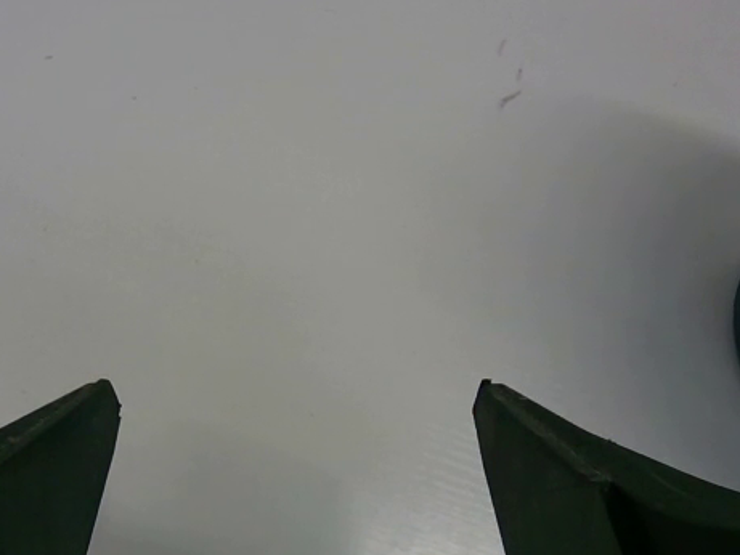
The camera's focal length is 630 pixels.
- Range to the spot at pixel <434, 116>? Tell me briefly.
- About 0.354 m from the camera.
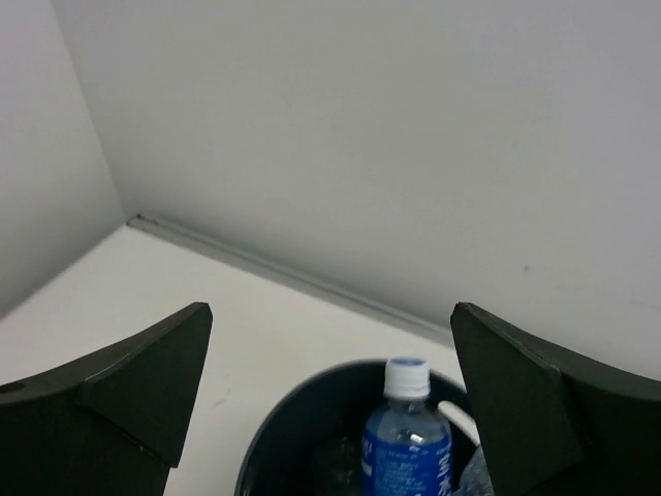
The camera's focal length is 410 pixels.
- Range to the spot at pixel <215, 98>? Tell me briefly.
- About 0.590 m from the camera.
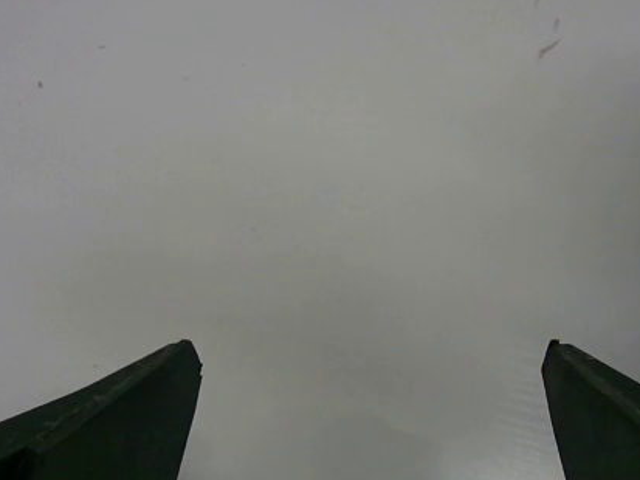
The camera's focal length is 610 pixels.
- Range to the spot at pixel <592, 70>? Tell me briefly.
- About 0.335 m from the camera.
